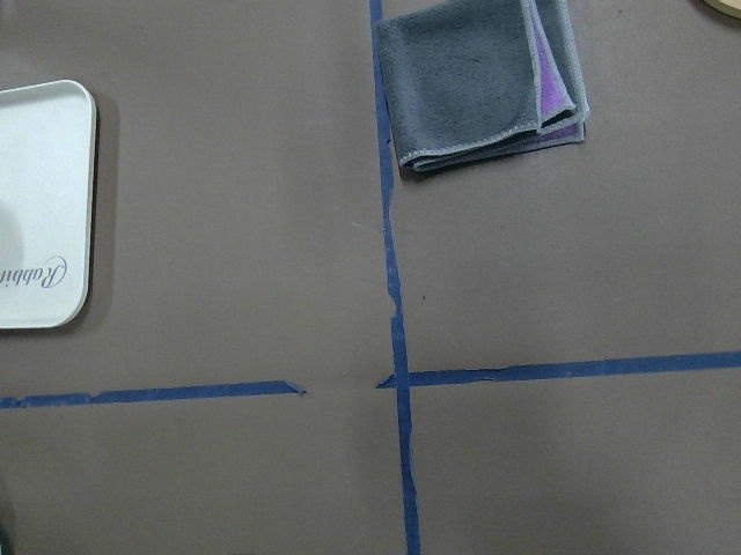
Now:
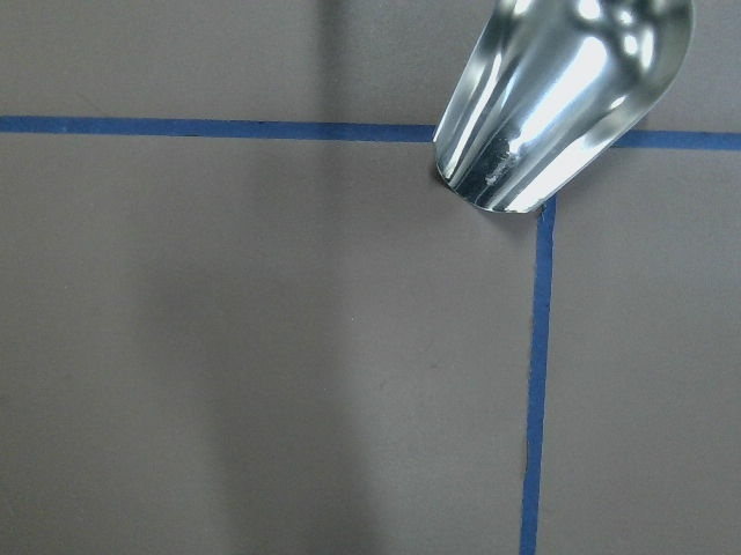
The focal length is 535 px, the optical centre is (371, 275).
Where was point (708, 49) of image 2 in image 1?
out of view
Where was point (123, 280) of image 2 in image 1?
[645, 514]
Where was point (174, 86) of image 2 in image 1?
[672, 324]
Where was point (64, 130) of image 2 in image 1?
[567, 374]
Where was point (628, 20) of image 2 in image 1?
out of view
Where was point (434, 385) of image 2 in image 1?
out of view
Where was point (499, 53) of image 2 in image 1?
out of view
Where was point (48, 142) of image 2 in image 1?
[553, 387]
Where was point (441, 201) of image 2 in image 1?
out of view
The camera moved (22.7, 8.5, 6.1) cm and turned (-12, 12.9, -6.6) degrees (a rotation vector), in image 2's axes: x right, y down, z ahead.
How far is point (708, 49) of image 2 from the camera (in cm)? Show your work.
Match in image 1: out of view, so can't triangulate
Depth by eye ≈ 30.2 cm
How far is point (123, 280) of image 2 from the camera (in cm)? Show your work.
Match in image 1: (645, 514)
Lens distortion: small
With the camera's turn undone = (645, 514) rotated by (12, -12.9, 6.6) degrees = (475, 396)
Parallax in x = 475 − 123 = 352 px
Pixels from centre = 475 − 371 = 104 px
Depth = (focal length × move right − pixels from centre × move ahead) / parallax = (535 × 22.7 − 104 × 6.1) / 352 = (12144.5 − 634.4) / 352 = 11510.1 / 352 = 32.7 cm
